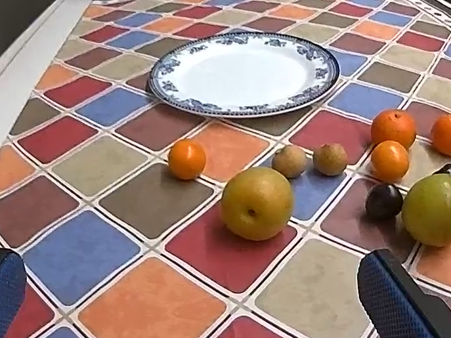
> Find the true width of the large yellow fruit near (256, 205). In cm, please.
4.5 cm
> quick check: the blue-rimmed white plate near (227, 75) or the large yellow fruit near (256, 205) closer to cam?
the large yellow fruit
> how far between the blue-rimmed white plate near (227, 75) and the small orange near (187, 157)
In cm, please.
18.5 cm
